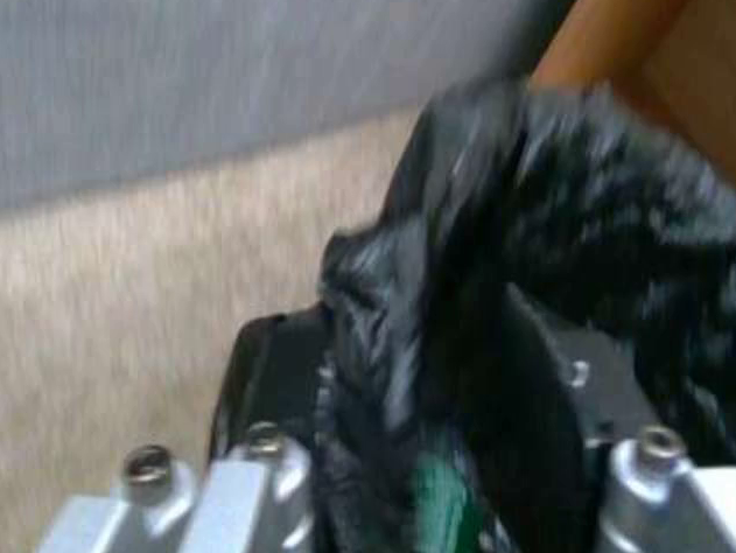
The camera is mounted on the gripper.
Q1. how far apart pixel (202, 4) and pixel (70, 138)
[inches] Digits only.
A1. 4.3

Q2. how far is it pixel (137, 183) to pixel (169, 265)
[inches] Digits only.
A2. 2.2

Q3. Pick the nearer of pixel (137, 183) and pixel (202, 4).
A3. pixel (202, 4)

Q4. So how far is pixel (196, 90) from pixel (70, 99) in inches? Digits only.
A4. 3.4

